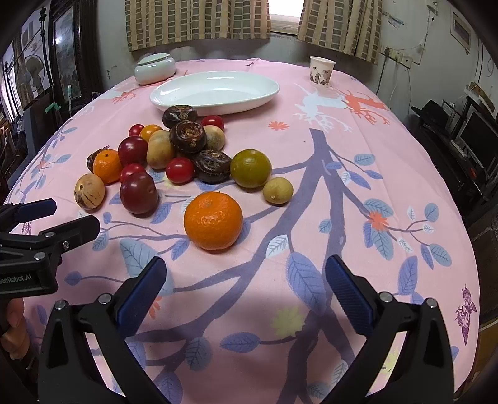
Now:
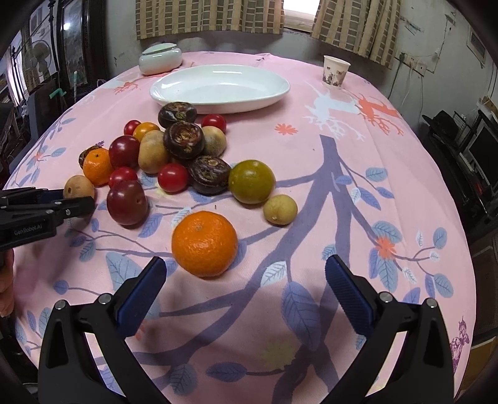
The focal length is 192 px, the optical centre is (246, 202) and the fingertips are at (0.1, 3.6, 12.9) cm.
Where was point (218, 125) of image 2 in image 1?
[216, 124]
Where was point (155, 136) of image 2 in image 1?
[161, 135]
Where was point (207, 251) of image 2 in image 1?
[217, 222]
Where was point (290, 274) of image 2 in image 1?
[292, 245]
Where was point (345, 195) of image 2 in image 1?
[335, 178]
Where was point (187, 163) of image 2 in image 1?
[192, 156]
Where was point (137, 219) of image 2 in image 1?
[148, 207]
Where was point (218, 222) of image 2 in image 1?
[224, 198]
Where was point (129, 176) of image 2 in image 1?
[139, 171]
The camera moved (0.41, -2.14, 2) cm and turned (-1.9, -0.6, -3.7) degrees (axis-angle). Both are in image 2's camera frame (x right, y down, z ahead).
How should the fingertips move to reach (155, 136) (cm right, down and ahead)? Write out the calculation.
Same point in image 1: (161, 135)
Lens distortion: too large to triangulate
Depth ~ 16.8 cm
Right of the camera ~ -9.2 cm
Down from the camera ~ -6.7 cm
Offset = (right, down, depth) - fingertips = (-9.2, -6.7, 16.8) - (0.1, 3.6, 12.9) = (-9.3, -10.3, 3.9) cm
Would closing now pinch that exact spot? no
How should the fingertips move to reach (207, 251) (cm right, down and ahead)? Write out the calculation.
Same point in image 1: (217, 222)
Lens distortion: small
With the camera's turn undone = (217, 222) rotated by (1.9, 0.6, 3.7) degrees = (218, 214)
Disparity in y = 214 - 251 = -37 px
Pixels from centre = 214 - 202 = 12 px
Depth = (focal length * move down - pixels from centre * move ahead) / disparity = (192 * (-2.14) - 12 * 2) / (-37) = (-410.88 - 24) / (-37) = -434.88 / (-37) = 11.8 cm
Right of the camera = (x - centre x) * depth / focal length = (207 - 246) * 11.8 / 192 = -2.4 cm
Down from the camera = (y - centre y) * depth / focal length = (251 - 202) * 11.8 / 192 = 3.0 cm
Offset = (right, down, depth) - fingertips = (-2.4, 3.0, 11.8) - (0.1, 3.6, 12.9) = (-2.5, -0.6, -1.1) cm
Would closing now pinch that exact spot? maybe
